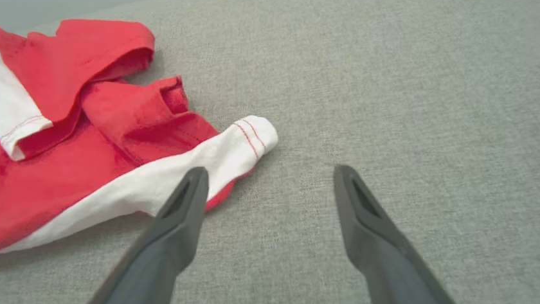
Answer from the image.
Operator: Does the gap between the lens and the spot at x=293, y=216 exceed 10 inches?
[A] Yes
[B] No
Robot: [B]
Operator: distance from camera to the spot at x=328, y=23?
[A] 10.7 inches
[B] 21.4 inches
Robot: [A]
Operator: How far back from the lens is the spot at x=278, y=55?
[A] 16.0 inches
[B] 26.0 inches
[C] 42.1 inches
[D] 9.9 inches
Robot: [D]
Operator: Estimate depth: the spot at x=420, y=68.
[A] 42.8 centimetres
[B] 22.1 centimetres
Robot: [B]
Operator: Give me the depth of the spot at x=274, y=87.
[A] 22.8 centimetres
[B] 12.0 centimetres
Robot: [A]
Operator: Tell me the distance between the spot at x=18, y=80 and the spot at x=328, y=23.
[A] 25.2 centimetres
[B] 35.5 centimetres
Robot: [A]
